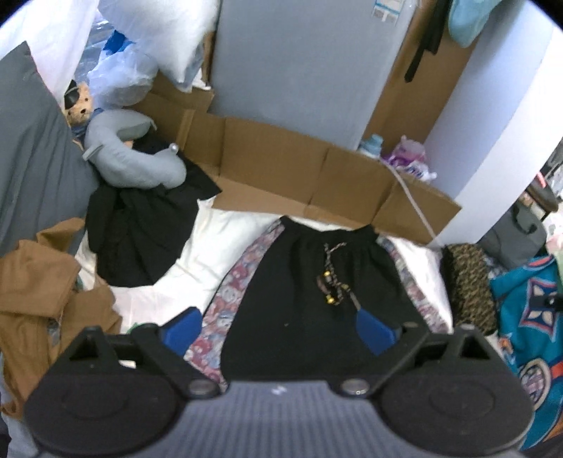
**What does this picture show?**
A two-fingered gripper with blue pads hovers over a cluttered area of clothes, bags, cardboard and a grey neck pillow.

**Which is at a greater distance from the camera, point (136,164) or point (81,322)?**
Point (136,164)

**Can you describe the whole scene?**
Seen from above, a black garment with patterned edges lies spread on white fabric in front of a folded-out piece of brown cardboard. Around it are a grey neck pillow, dark and brown clothing, plastic bags and a colourful blue bag or cloth. A black gripper with two blue pads reaches in from the bottom.

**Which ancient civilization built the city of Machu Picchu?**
The Inca civilization built Machu Picchu.

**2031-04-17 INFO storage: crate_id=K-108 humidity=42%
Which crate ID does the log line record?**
K-108

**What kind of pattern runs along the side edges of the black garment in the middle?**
It has a pinkish and pale mottled print.

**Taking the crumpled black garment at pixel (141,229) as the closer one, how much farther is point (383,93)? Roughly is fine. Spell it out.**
Thirty-two centimetres

